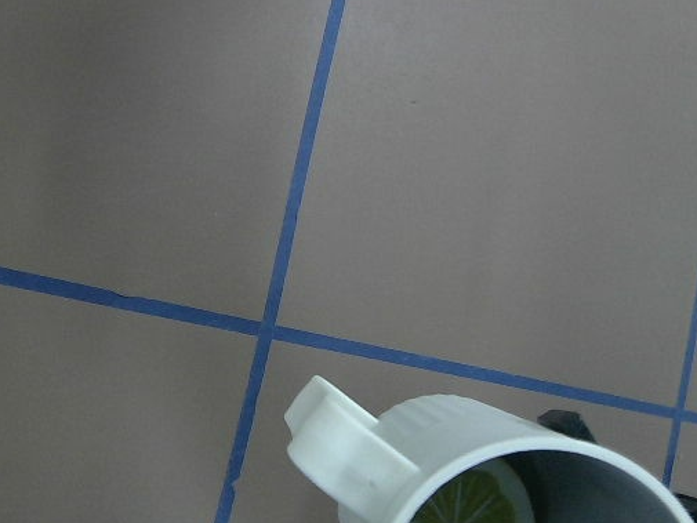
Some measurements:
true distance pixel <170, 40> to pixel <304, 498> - 31.9 centimeters
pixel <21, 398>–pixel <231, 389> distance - 12.6 centimeters
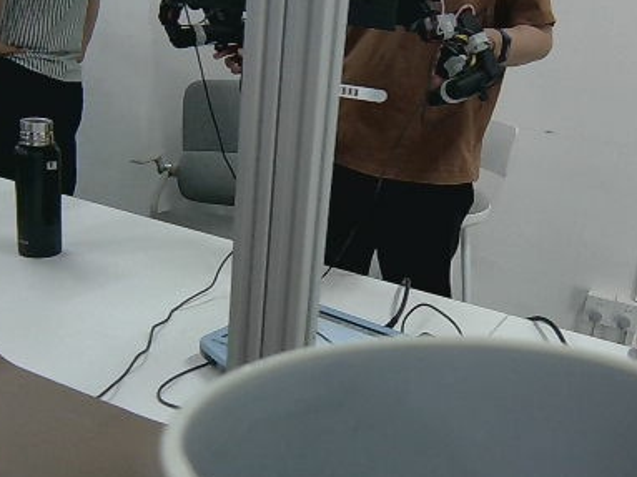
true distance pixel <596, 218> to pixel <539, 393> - 232.7 centimeters
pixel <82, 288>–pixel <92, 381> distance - 29.9 centimeters
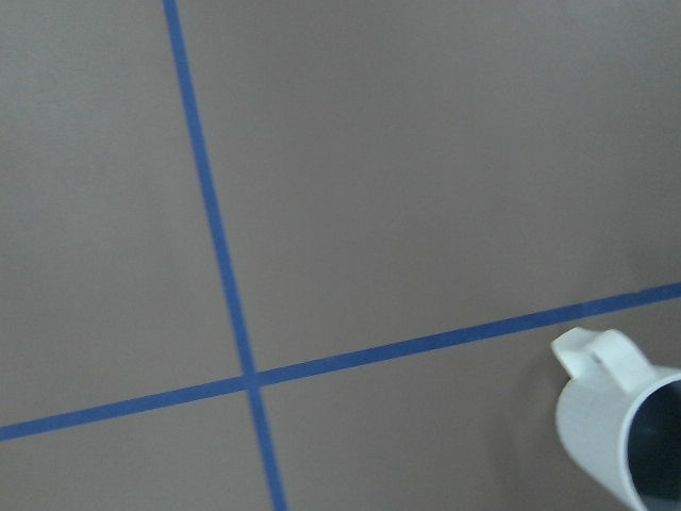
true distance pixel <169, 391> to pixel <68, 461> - 8.9 centimeters
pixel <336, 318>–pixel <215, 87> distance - 19.3 centimeters
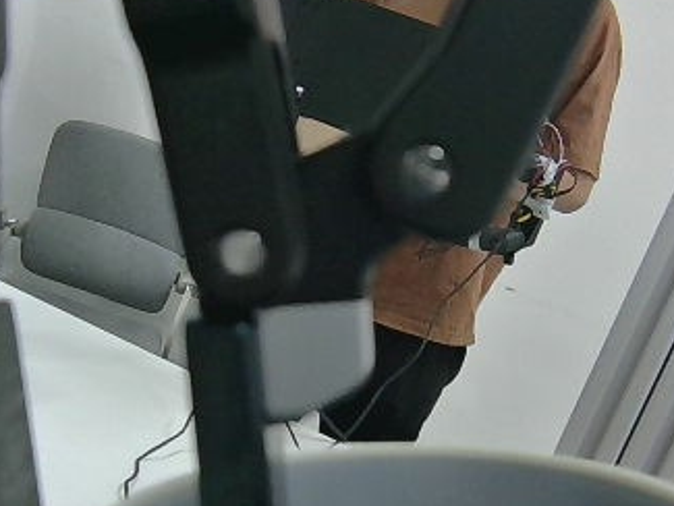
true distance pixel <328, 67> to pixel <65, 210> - 148.2 centimeters
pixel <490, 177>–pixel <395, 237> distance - 1.1 centimeters
